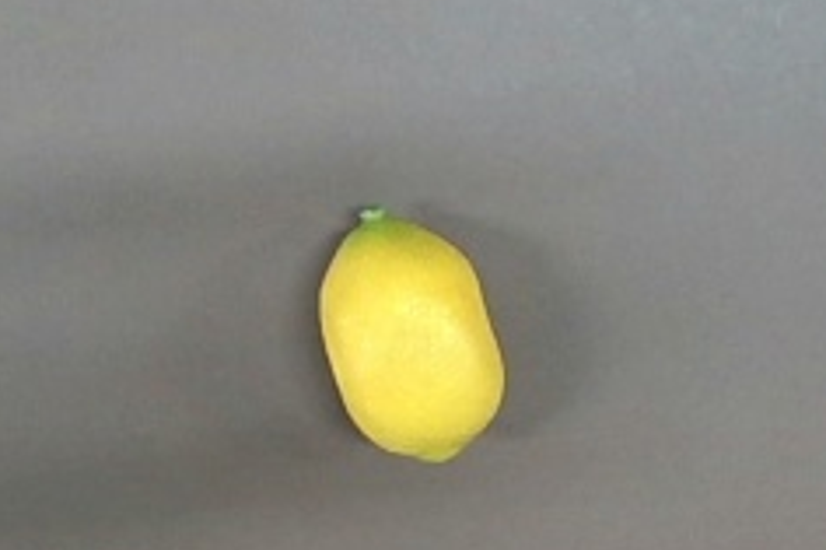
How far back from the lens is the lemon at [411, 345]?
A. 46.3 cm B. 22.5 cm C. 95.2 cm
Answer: A. 46.3 cm
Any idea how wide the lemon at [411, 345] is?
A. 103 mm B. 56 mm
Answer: B. 56 mm
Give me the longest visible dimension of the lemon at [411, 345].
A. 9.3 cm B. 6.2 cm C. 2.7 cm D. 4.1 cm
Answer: A. 9.3 cm
